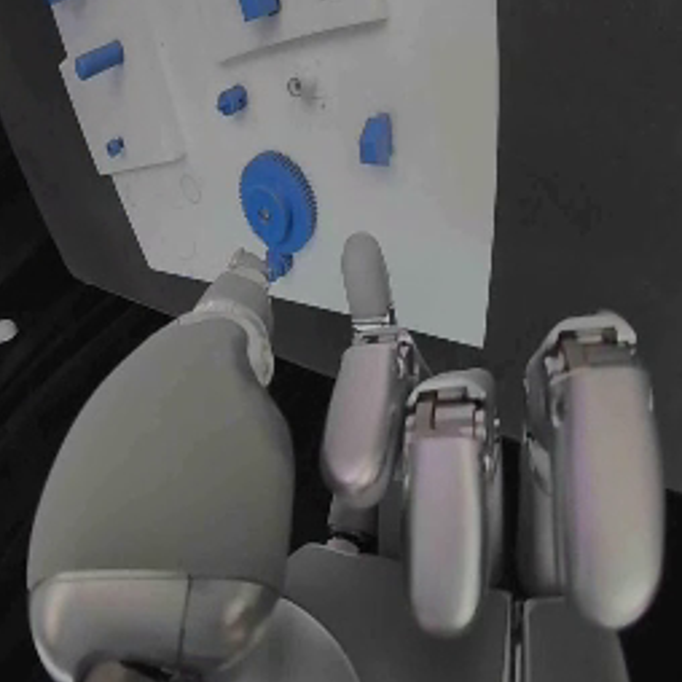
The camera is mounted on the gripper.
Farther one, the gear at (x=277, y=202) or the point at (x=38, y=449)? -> point at (x=38, y=449)
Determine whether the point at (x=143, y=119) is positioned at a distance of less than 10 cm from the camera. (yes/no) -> No.
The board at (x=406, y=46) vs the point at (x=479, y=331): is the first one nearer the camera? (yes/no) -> Yes.
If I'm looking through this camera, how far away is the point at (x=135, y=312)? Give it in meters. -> 0.902
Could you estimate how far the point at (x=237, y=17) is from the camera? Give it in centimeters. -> 17.0
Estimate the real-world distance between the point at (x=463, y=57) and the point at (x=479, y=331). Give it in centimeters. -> 12.9
